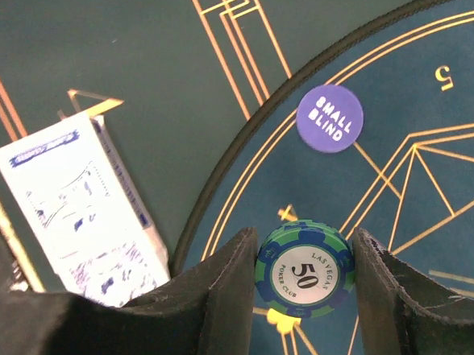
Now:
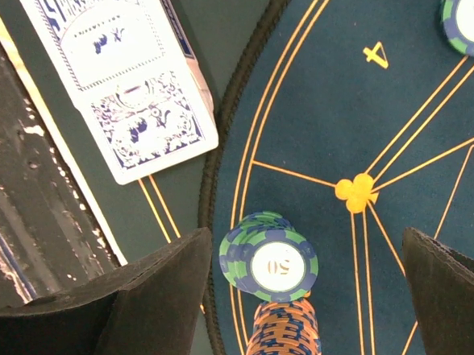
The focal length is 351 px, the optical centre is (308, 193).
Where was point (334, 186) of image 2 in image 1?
[266, 314]
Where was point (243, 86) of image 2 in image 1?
[190, 243]
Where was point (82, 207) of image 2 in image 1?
hidden
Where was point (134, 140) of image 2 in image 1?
[103, 293]
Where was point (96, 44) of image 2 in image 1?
[74, 225]
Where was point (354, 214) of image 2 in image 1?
[284, 335]
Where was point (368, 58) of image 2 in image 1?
[282, 217]
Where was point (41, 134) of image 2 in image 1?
[24, 288]
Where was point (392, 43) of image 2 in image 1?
[299, 204]
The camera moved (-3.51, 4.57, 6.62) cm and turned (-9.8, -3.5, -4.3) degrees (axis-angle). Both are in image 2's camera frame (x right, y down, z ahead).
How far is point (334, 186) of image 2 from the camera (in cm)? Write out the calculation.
In image 1: (266, 314)
Lens distortion: small
Corrected for the turn = (266, 314) rotated by (9.8, 3.5, 4.3) degrees = (283, 247)
Parallax in y = 247 − 186 = 61 px
Pixels from centre = 247 − 193 = 54 px
Depth = (focal length × move down − pixels from centre × move ahead) / parallax = (351 × 4.57 − 54 × 6.62) / 61 = (1604.07 − 357.48) / 61 = 1246.59 / 61 = 20.4 cm
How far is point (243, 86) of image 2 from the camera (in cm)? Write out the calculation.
In image 1: (190, 243)
Lens distortion: small
Corrected for the turn = (190, 243) rotated by (9.8, 3.5, 4.3) degrees = (213, 174)
Parallax in y = 174 − 86 = 88 px
Pixels from centre = 174 − 193 = -19 px
Depth = (focal length × move down − pixels from centre × move ahead) / parallax = (351 × 4.57 − (-19) × 6.62) / 88 = (1604.07 − (-125.78)) / 88 = 1729.85 / 88 = 19.7 cm
